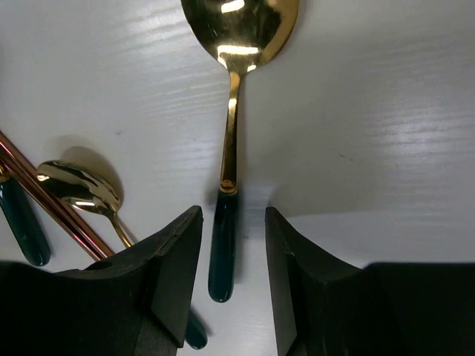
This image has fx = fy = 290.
Q: Sliding the large spoon @ 71,183 straight sideways out of the frame, which way is the longer trip, right or left?
A: right
Q: Say someone nudges the large spoon @ 71,183 straight toward the middle of the picture. Would it slide right or left?
A: right
